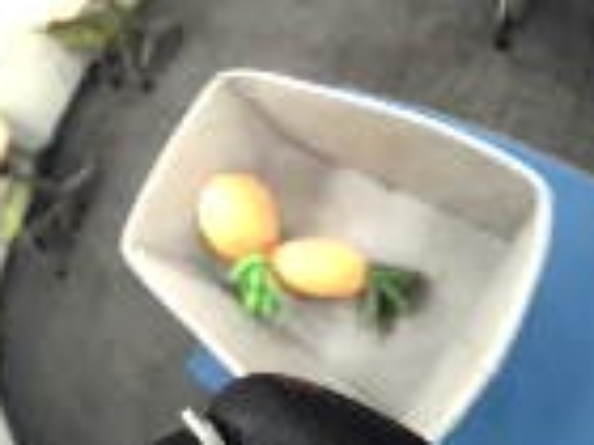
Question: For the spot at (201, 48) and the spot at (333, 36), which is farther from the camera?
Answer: the spot at (201, 48)

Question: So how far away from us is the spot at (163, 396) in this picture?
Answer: 125 cm

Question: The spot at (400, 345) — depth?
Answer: 37 cm

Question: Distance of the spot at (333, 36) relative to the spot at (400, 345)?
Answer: 148 cm

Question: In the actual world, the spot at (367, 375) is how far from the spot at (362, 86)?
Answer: 122 cm

